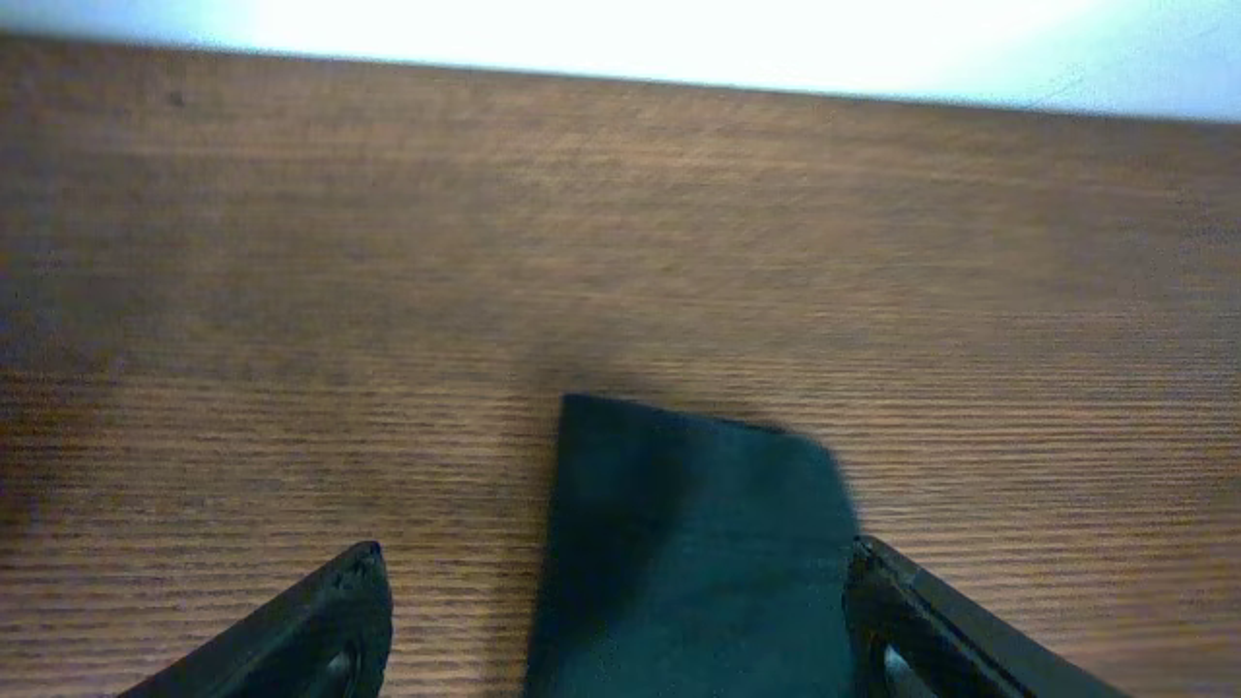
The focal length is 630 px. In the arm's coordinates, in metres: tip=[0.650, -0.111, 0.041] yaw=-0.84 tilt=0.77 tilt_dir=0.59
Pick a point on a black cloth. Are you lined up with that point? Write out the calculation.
Black cloth: pixel (704, 522)
Where the gripper would land if lowered vertically: (593, 566)
Gap right in the image ~ 0.024 m
Gap up in the image ~ 0.010 m
Image right, in the arm's axes = (cos(yaw), sin(yaw)) = (cos(-0.84), sin(-0.84)) = (0.667, -0.745)
Image up, in the arm's axes = (-sin(yaw), cos(yaw)) = (0.745, 0.667)
Move = gap right * image right + gap up * image up = 0.024 * (0.667, -0.745) + 0.010 * (0.745, 0.667) = (0.023, -0.011) m
New position = tip + move = (0.650, -0.111) + (0.023, -0.011) = (0.673, -0.122) m
Length of the move = sqrt(0.023**2 + (-0.011)**2) = 0.025 m
Lined up (within 0.02 m)? 0.025 >= 0.02, so no
